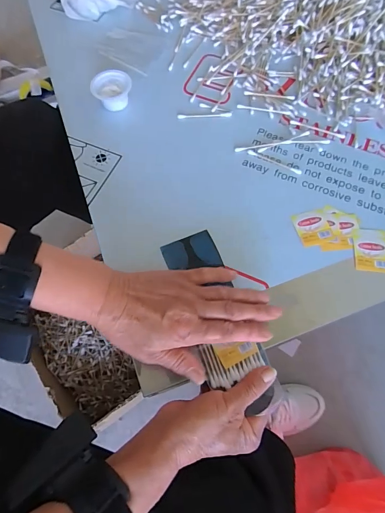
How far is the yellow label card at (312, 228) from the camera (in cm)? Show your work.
Edges: (306, 212), (318, 246)
True span: about 4.2 cm
Span in pixels = sqrt((318 - 306)^2 + (246 - 212)^2) = 36 px
Focal length: about 330 px
Depth = focal length * true span / span in pixels = 330 * 4.2 / 36 = 38.5 cm
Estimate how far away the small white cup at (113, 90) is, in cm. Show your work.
Edges: (113, 69), (113, 112)
True span: about 5.9 cm
Span in pixels = 112 - 69 = 43 px
Depth = focal length * true span / span in pixels = 330 * 5.9 / 43 = 45.3 cm
